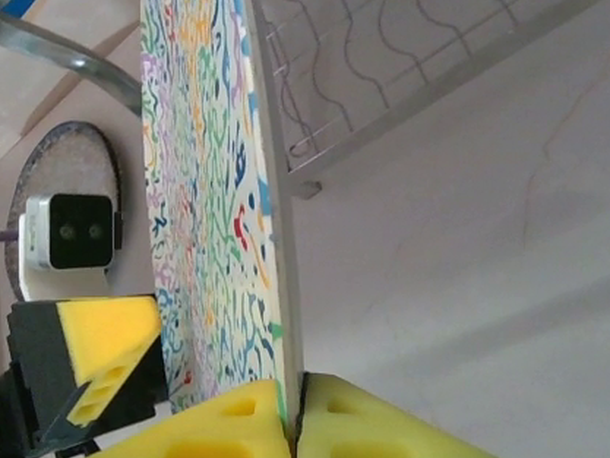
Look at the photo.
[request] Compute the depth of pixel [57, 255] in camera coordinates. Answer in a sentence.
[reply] The range from the camera to pixel [57, 255] is 29.6 cm.
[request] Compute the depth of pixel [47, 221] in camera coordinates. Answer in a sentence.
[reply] The range from the camera to pixel [47, 221] is 29.6 cm.
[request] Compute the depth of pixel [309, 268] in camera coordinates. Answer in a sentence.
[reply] The range from the camera to pixel [309, 268] is 55.2 cm.
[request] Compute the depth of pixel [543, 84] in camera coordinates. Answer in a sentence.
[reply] The range from the camera to pixel [543, 84] is 43.8 cm.
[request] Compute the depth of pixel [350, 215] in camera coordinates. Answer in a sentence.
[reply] The range from the camera to pixel [350, 215] is 53.0 cm.
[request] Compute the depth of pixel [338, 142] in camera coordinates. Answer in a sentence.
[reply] The range from the camera to pixel [338, 142] is 51.1 cm.
